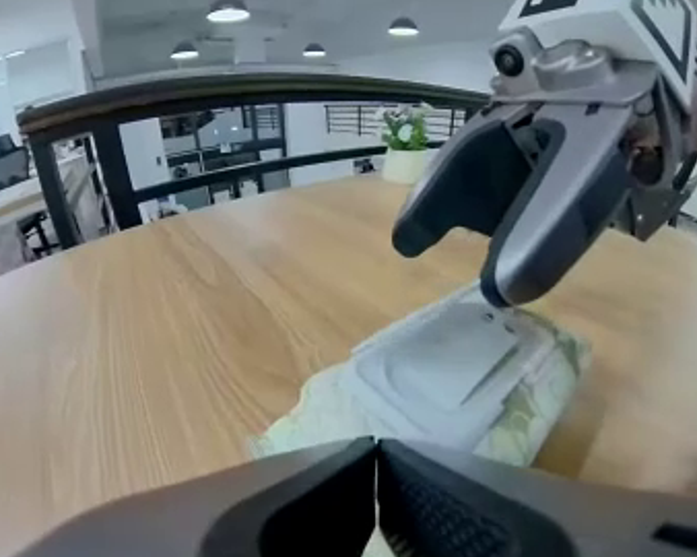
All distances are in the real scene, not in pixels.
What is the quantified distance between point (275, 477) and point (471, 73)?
6.162m

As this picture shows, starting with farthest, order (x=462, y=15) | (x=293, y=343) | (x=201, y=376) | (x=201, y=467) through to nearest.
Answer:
(x=462, y=15)
(x=293, y=343)
(x=201, y=376)
(x=201, y=467)

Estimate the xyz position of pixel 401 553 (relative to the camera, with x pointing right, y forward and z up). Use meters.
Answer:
(0.016, 0.081, -0.091)

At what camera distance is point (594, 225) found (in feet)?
0.324

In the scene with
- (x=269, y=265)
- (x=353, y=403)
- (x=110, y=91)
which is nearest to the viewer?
(x=353, y=403)

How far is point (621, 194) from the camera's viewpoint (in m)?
0.096

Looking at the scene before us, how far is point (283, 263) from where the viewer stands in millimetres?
378

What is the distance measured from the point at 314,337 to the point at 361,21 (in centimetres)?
682.1

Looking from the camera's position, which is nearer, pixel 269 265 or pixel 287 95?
pixel 269 265

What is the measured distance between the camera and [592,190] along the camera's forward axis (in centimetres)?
9.2

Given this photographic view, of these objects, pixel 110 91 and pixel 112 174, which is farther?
pixel 112 174

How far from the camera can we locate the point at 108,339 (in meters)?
0.258

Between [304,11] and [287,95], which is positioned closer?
[287,95]

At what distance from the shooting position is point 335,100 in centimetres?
85.0

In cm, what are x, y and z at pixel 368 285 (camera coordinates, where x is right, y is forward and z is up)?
(2.1, 32.7, -0.8)

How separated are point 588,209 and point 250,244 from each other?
0.403 meters

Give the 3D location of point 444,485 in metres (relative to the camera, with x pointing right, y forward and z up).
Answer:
(0.024, 0.067, -0.052)

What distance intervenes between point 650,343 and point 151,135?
6949mm

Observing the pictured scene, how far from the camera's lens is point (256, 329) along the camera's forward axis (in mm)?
270

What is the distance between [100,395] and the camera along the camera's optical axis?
0.201 m

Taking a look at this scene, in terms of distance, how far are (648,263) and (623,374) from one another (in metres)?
0.310

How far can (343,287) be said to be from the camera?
32.6 centimetres

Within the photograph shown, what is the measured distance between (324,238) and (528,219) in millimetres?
355
